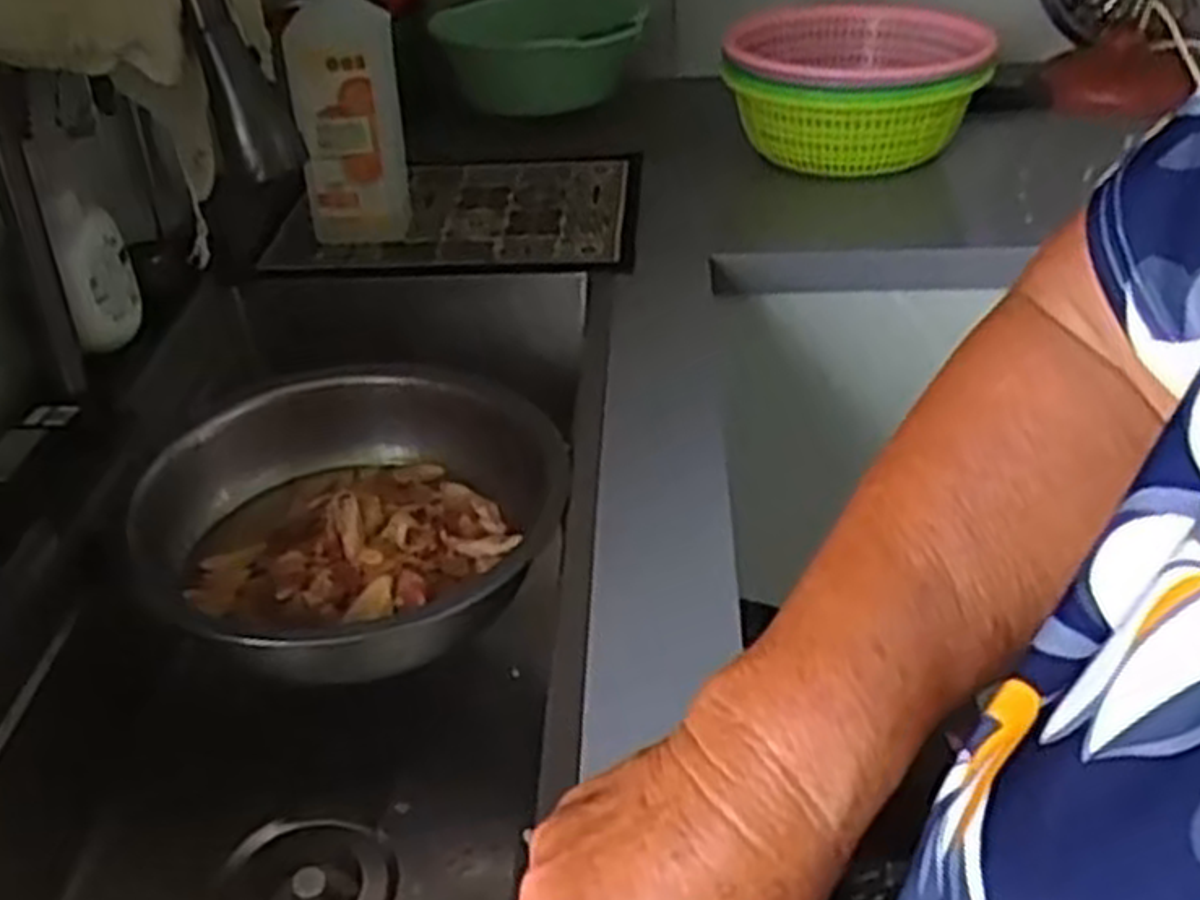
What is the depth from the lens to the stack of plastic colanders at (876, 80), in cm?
125.9
